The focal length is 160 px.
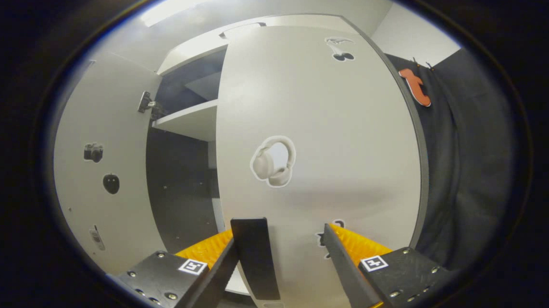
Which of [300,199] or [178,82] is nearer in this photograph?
[300,199]

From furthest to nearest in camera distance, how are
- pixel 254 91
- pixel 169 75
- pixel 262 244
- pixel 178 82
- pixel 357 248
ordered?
pixel 178 82, pixel 169 75, pixel 254 91, pixel 262 244, pixel 357 248

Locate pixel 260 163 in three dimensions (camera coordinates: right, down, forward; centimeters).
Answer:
(-1.4, 1.1, 15.4)

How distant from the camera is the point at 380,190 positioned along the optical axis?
5.34 inches

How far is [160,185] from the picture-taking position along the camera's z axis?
0.283 m

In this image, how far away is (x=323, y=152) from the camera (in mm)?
149

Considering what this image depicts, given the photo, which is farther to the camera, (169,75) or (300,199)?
(169,75)

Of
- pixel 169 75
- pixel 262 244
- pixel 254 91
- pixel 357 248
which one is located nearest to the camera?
pixel 357 248

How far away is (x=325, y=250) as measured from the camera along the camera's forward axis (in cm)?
13.1

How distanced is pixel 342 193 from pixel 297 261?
0.103m

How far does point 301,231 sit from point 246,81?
20.8 centimetres

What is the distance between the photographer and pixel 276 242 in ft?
0.454

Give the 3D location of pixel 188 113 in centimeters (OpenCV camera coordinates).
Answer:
(-17.3, -9.5, 26.7)

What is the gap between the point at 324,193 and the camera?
0.468 ft

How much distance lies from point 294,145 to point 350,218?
0.352 ft

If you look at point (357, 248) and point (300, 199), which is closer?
point (357, 248)

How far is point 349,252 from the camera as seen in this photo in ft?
0.262

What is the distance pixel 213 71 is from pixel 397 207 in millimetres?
495

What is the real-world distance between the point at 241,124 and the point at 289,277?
214 millimetres

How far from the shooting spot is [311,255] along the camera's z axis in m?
0.131

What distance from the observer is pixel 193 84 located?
1.239 ft

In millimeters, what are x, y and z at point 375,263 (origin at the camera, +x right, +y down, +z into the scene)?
(58, 72, 53)

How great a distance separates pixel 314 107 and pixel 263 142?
0.231 ft
